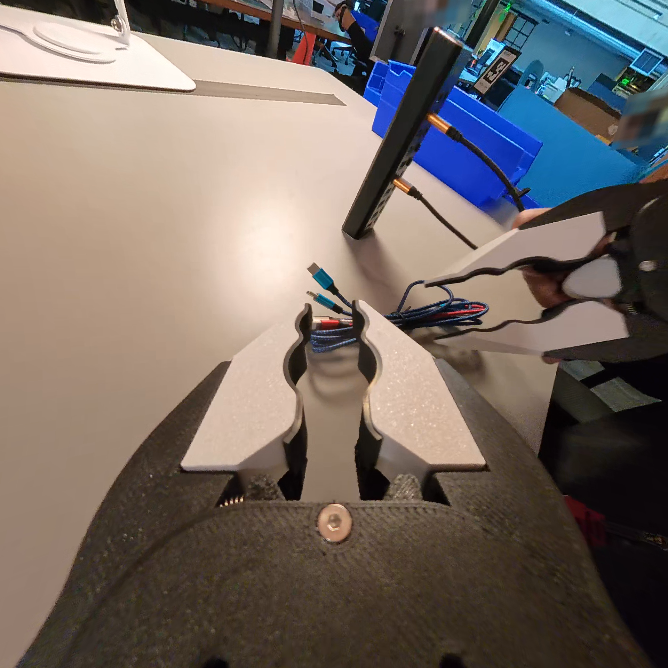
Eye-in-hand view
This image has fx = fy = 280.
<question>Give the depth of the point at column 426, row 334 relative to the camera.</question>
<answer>Roughly 263 mm.</answer>
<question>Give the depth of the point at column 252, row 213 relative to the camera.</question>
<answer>Roughly 277 mm.</answer>
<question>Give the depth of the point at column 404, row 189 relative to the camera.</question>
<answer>Roughly 266 mm.</answer>
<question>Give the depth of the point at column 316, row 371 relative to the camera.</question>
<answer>Roughly 199 mm.</answer>
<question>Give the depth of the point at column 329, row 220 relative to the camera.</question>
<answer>Roughly 320 mm.</answer>
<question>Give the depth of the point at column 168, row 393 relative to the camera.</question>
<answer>Roughly 158 mm.</answer>
